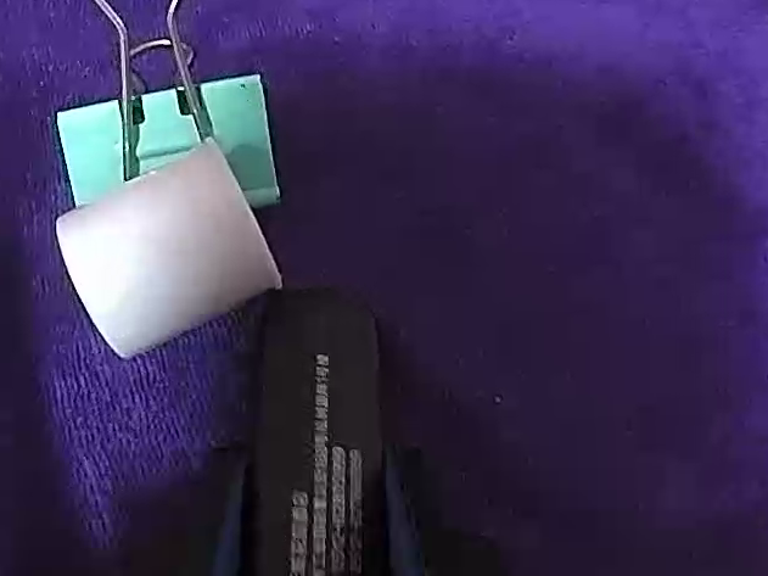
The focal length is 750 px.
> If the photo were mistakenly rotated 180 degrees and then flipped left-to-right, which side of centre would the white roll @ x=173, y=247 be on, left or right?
Left.
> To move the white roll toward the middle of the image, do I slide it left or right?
Right.
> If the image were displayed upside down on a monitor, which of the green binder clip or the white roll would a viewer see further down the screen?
The green binder clip.
